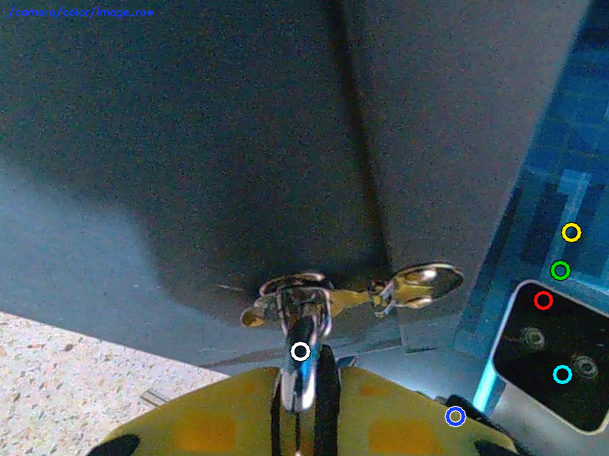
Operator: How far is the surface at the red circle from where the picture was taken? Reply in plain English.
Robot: The distance between the lens and the surface at the red circle is 15.5 cm.
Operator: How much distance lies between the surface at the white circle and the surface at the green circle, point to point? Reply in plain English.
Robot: Measured in 3D, the distance from the surface at the white circle to the surface at the green circle is 65.9 cm.
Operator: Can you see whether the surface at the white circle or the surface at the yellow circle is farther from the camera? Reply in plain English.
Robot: From the camera's viewpoint, the farther of the surface at the white circle and the surface at the yellow circle is the surface at the yellow circle.
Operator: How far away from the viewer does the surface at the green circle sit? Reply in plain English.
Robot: The surface at the green circle appears at a camera distance of 60.9 cm.
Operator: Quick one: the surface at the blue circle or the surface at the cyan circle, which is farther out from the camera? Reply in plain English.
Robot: Of the surface at the cyan circle and the surface at the blue circle, the more remote from the camera is the surface at the cyan circle.
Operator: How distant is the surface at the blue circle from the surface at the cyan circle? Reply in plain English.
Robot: In the real scene, the surface at the cyan circle and the surface at the blue circle are separated by 10.7 cm, point to point.
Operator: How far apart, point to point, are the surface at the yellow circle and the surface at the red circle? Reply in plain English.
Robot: The distance separating the surface at the yellow circle and the surface at the red circle is roughly 53.2 cm.
